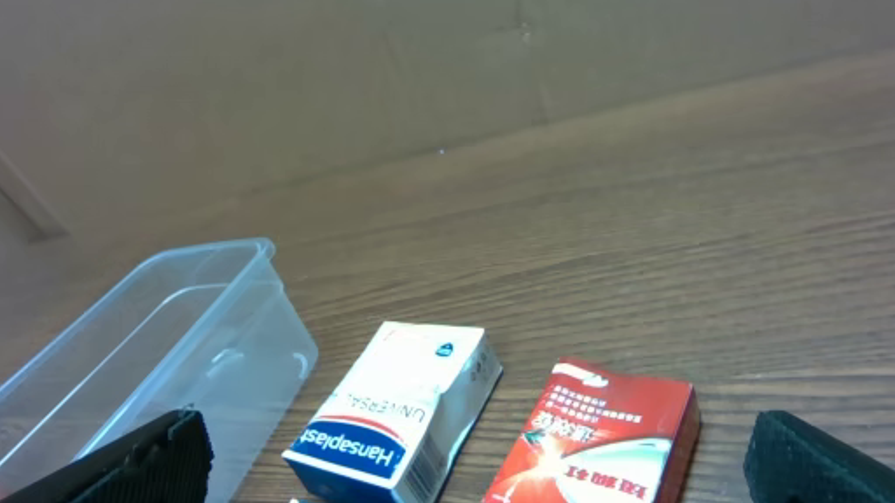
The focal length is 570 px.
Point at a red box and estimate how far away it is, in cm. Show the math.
Pixel: (586, 488)
Opposite edges: (519, 438), (680, 485)
Size in pixels = √((680 - 519)² + (485 - 438)²) = 168 px
Actual size ≈ 7.2 cm
Depth = focal length · actual size / size in pixels = 570 · 7.2 / 168 = 24.4 cm
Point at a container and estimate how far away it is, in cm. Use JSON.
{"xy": [193, 339], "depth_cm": 30.9}
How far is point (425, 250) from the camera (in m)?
0.493
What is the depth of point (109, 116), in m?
0.757
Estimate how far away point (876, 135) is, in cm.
41.6
